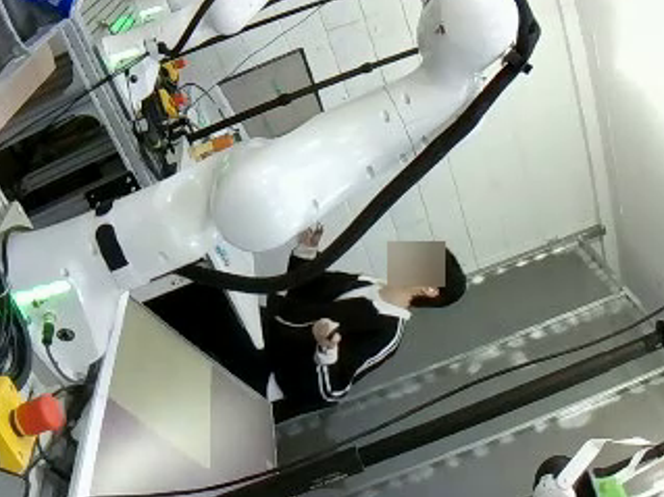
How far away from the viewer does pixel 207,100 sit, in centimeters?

roughly 279.1 centimeters

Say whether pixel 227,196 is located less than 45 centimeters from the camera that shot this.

nope

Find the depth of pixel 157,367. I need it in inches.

roughly 42.9 inches

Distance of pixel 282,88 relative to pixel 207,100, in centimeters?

roughly 28.9 centimeters

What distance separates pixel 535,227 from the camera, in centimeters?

roughly 397.3 centimeters

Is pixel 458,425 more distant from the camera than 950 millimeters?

nope

